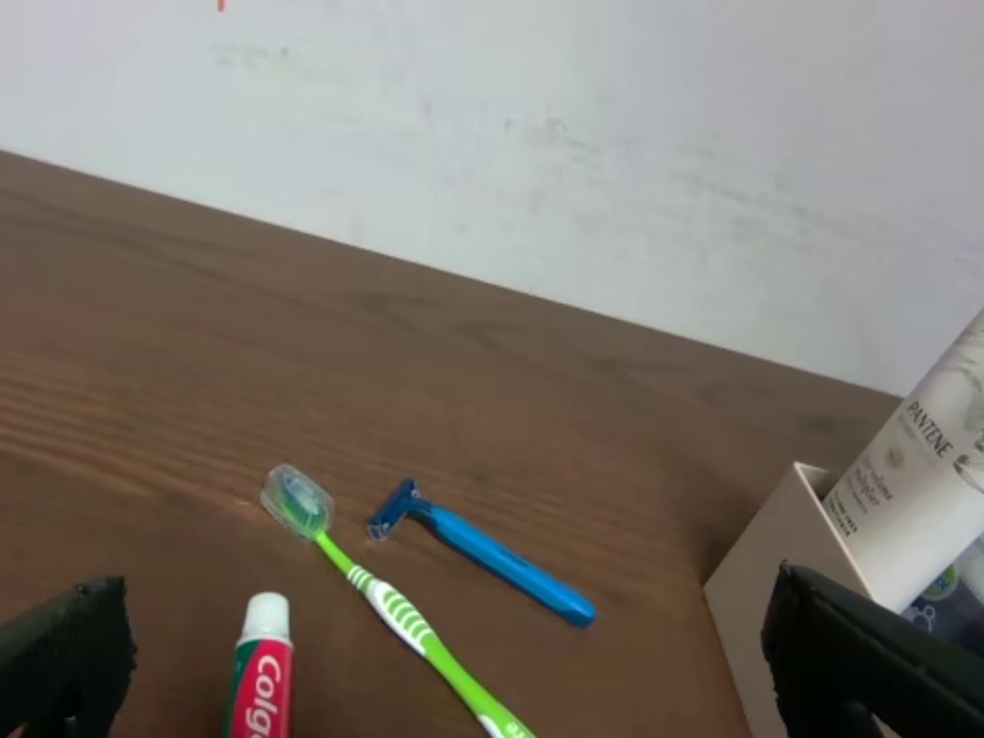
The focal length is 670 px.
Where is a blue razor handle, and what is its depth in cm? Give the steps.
Location: (478, 546)
Opposite edges: (416, 506), (590, 618)
Apparent size = sqrt((590 - 416)**2 + (618 - 506)**2) = 207 px
True size ~ 9.8 cm
Distance = focal length * true size / apparent size = 670 * 9.8 / 207 = 31.7 cm
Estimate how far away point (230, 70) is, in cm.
54.0
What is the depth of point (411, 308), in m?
0.543
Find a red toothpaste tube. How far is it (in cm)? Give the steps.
Location: (263, 648)
Opposite edges: (237, 664), (292, 666)
Apparent size = sqrt((292 - 237)**2 + (666 - 664)**2) = 55 px
True size ~ 1.9 cm
Distance = focal length * true size / apparent size = 670 * 1.9 / 55 = 23.1 cm
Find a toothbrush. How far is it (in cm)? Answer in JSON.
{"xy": [296, 501], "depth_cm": 31.5}
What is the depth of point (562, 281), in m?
0.623
